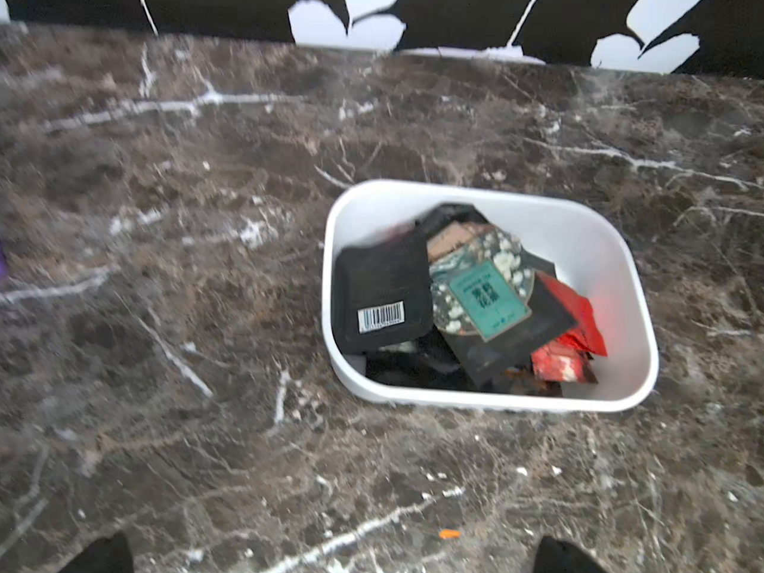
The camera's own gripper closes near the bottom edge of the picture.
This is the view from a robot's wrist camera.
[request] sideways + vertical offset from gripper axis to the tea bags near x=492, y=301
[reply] The sideways and vertical offset from the gripper's axis to the tea bags near x=492, y=301 is 4.3 inches to the right and 0.9 inches down.
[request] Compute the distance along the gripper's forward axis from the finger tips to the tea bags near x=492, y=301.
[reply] 8.0 inches along the approach axis.
